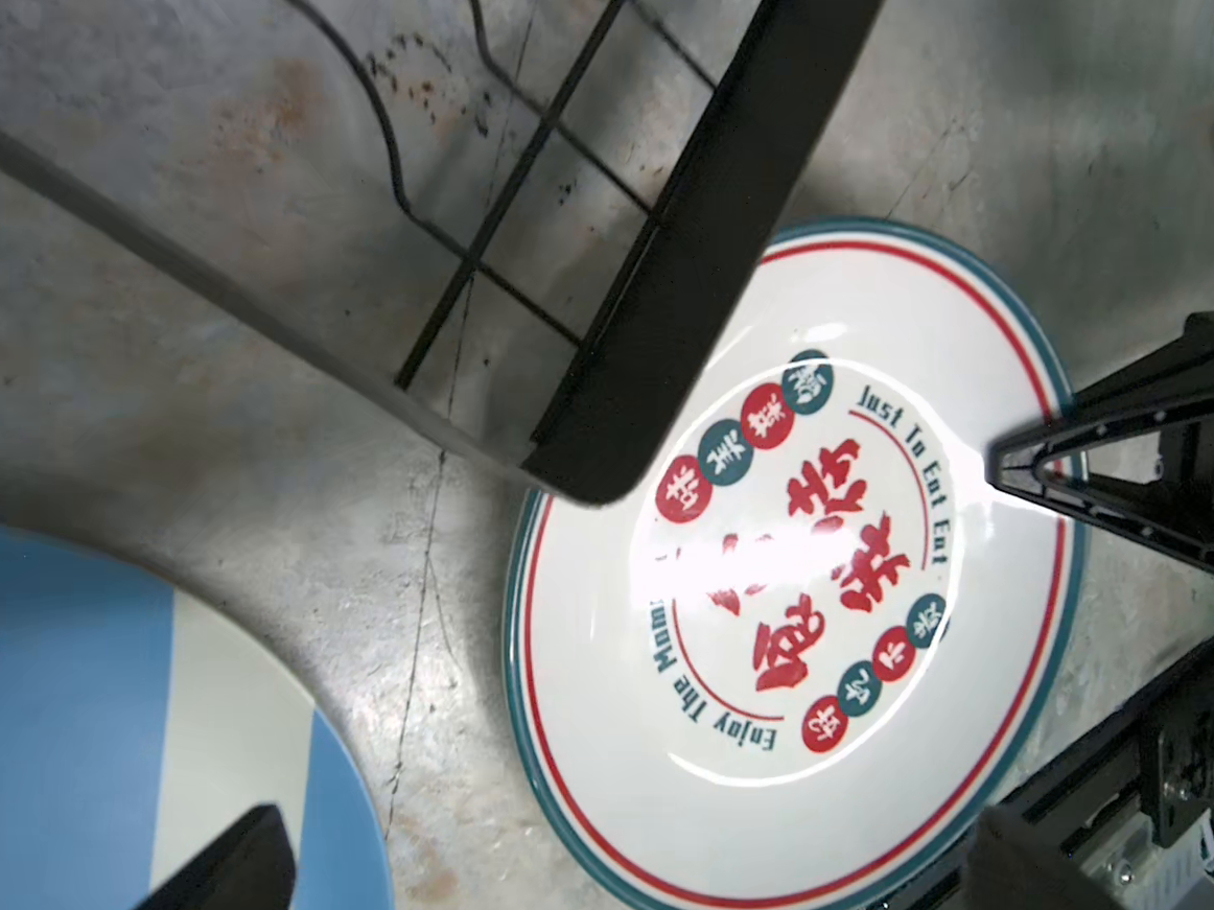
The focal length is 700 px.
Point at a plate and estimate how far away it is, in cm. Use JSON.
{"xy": [784, 650], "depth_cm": 22.5}
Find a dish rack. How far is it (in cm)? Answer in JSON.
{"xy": [540, 2], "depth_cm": 16.5}
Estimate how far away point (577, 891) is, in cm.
20.3
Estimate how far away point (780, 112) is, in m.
0.143
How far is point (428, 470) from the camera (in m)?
0.173
